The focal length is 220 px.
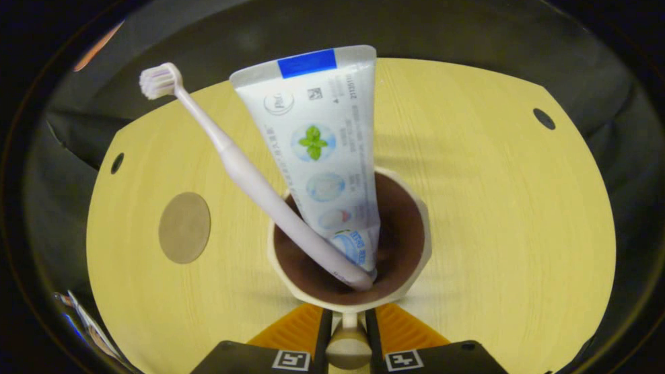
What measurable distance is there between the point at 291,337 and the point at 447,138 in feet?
0.898

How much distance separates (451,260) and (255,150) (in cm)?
25.5

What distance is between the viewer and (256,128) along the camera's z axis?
273 millimetres

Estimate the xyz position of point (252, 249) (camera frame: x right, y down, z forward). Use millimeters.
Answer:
(-79, 68, 194)

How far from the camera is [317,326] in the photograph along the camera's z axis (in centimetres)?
9.2

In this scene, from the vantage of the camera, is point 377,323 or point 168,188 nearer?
point 377,323

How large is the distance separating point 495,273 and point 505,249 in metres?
0.033

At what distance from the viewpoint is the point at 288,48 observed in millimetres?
301

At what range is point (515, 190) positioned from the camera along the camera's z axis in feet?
0.641

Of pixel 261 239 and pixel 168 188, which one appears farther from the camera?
pixel 168 188

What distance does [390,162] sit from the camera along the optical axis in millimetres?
228

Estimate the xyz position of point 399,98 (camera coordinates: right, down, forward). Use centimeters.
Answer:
(9.2, -14.5, 27.7)

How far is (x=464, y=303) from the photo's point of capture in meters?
0.147

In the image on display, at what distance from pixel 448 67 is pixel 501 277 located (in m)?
0.404

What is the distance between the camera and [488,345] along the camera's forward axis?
0.380ft

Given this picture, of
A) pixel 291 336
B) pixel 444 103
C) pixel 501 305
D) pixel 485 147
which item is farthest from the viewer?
pixel 444 103

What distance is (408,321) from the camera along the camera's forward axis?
0.091 m
